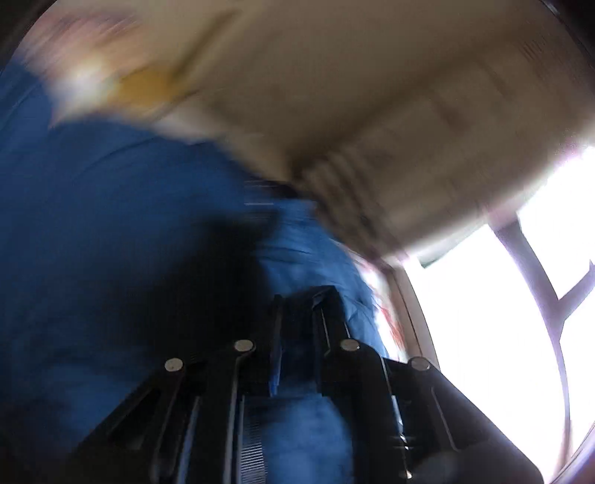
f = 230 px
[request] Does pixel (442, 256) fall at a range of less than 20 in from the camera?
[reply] no
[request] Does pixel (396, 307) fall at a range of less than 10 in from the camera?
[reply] no
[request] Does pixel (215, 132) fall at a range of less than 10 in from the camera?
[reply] no
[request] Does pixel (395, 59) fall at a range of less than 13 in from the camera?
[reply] no
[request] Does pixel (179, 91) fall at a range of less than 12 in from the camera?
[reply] no
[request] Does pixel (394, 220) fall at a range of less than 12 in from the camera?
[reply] no
